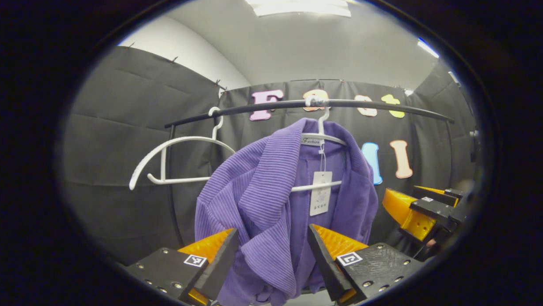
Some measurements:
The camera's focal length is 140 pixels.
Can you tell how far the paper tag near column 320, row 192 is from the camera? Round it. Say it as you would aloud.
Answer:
Ten inches.
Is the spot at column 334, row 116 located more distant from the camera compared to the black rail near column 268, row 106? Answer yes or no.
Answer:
Yes.
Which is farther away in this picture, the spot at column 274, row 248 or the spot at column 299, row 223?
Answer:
The spot at column 299, row 223.
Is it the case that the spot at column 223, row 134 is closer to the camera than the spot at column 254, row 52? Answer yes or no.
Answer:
Yes.
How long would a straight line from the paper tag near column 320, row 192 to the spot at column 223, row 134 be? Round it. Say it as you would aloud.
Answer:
Forty inches.
